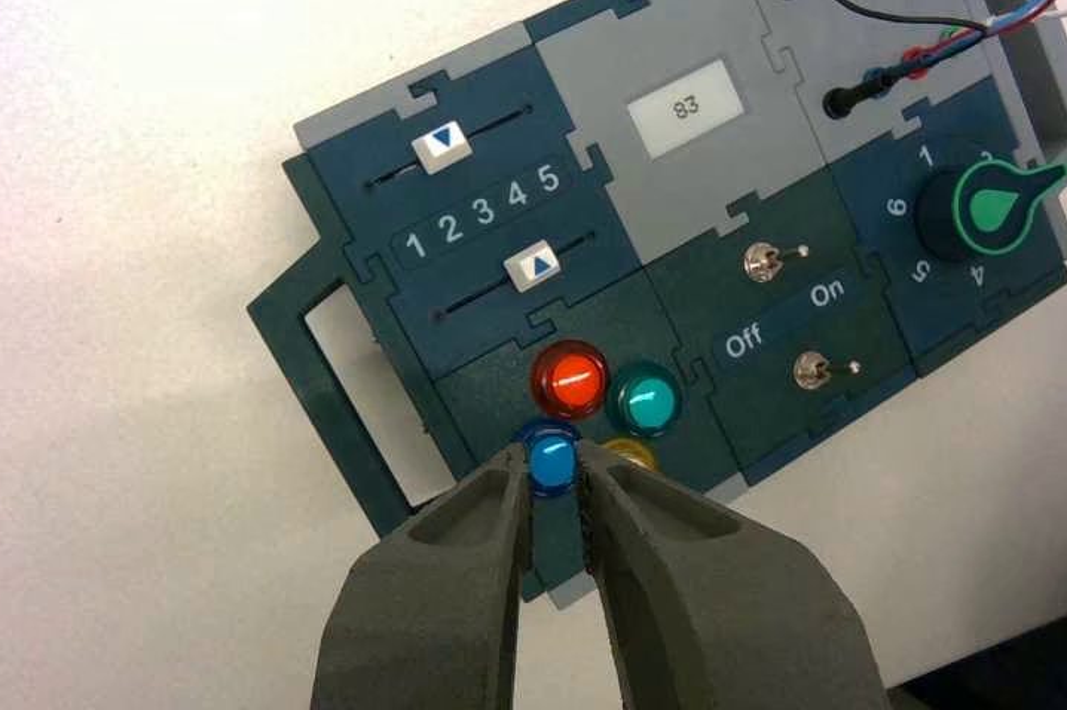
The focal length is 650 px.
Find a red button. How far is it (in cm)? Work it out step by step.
Location: (569, 367)
Opposite edges: (569, 340), (569, 418)
Span in the image = 418 - 340 = 78 px
Real span ≈ 3.1 cm
Depth = focal length × real span / span in the image = 650 × 3.1 / 78 = 25.8 cm
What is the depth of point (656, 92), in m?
0.269
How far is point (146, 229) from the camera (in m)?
0.310
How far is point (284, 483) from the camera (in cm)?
32.8
